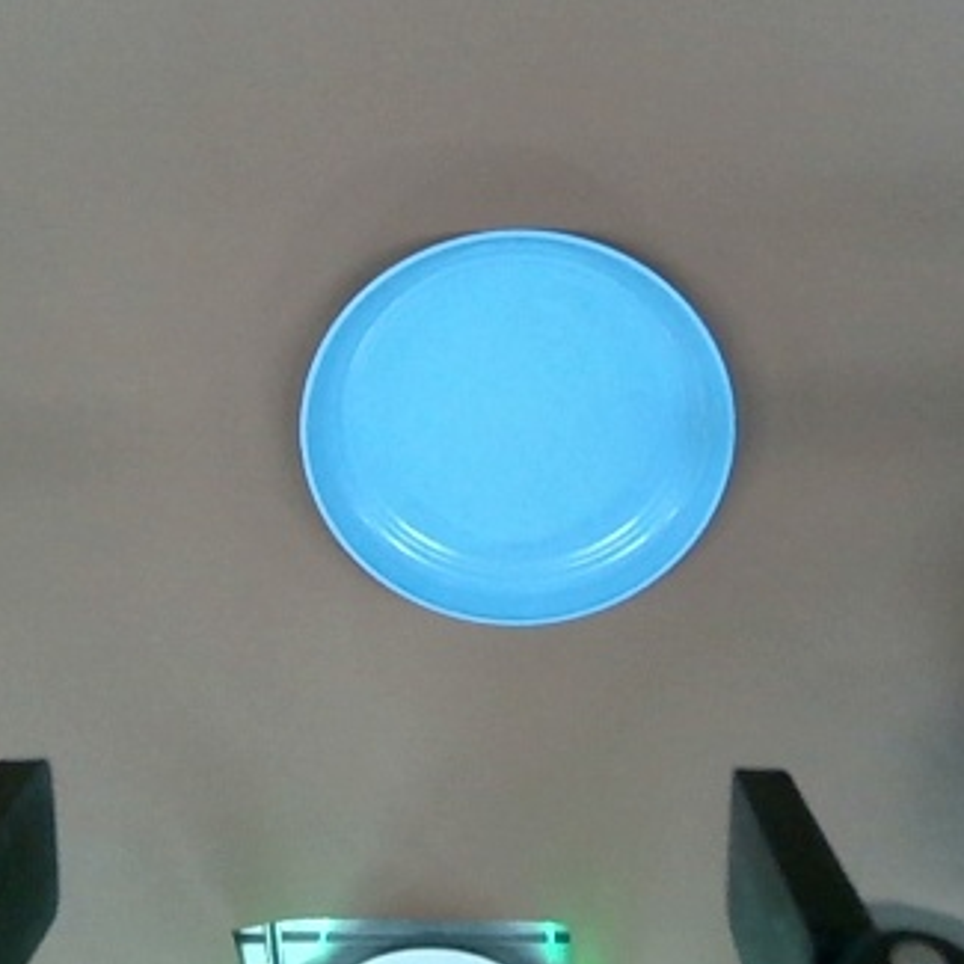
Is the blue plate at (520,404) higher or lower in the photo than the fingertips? In the photo, the blue plate at (520,404) appears higher than the fingertips.
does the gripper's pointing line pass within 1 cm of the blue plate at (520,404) no
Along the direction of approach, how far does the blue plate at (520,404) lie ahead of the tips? 375 mm ahead.
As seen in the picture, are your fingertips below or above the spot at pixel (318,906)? In the picture, the fingertips are above the spot at pixel (318,906).
